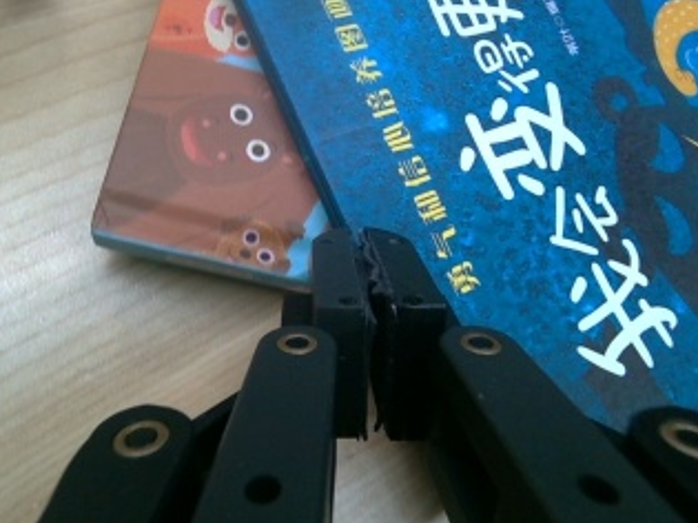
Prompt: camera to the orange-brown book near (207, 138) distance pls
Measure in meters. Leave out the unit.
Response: 0.11

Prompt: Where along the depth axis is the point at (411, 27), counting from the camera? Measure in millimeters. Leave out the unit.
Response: 117

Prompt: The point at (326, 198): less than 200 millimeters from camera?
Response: yep

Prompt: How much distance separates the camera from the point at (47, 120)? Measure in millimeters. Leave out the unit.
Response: 117

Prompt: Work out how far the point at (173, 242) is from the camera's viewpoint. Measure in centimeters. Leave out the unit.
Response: 10

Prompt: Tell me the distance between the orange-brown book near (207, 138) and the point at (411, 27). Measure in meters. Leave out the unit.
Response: 0.06

